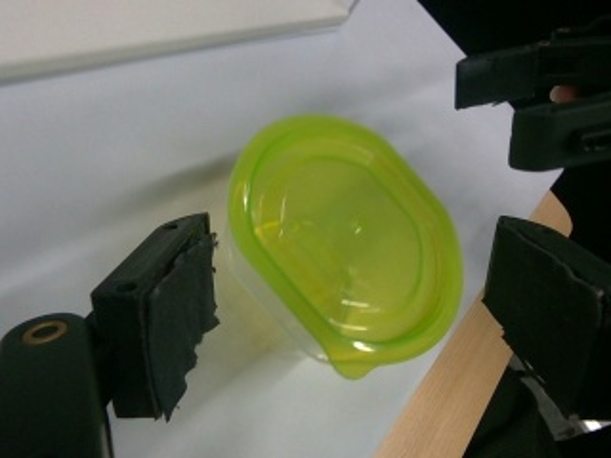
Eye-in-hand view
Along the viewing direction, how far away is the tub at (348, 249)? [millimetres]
159
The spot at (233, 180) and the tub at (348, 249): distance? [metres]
0.050
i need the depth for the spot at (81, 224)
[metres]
0.171
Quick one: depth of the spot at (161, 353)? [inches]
2.8
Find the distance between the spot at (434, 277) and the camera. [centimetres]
17.2
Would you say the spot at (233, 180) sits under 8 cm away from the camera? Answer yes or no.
No
